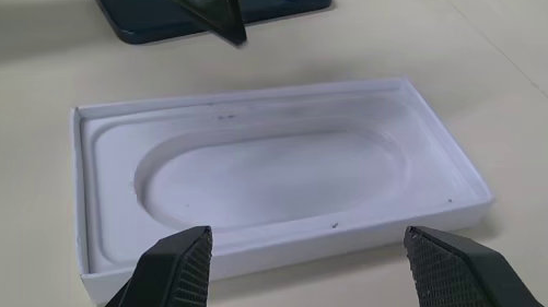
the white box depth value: 21.3 centimetres
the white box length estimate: 18.1 centimetres
